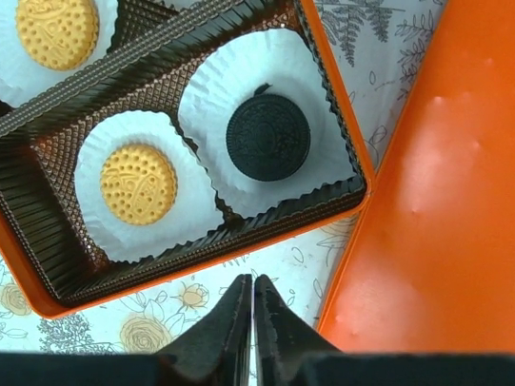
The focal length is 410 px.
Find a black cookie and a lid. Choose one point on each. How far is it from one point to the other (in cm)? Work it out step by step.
Black cookie: pixel (268, 138), depth ≈ 22.4 cm
Lid: pixel (456, 226), depth ≈ 22.5 cm
Offset across the image ≈ 11.4 cm
Depth offset = 22.5 - 22.4 = 0.1 cm
Distance = √(offset across the image² + depth offset²) = √(11.4² + 0.1²) = 11.4 cm
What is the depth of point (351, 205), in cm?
19.1
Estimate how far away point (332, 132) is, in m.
0.22
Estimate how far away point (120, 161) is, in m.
0.24
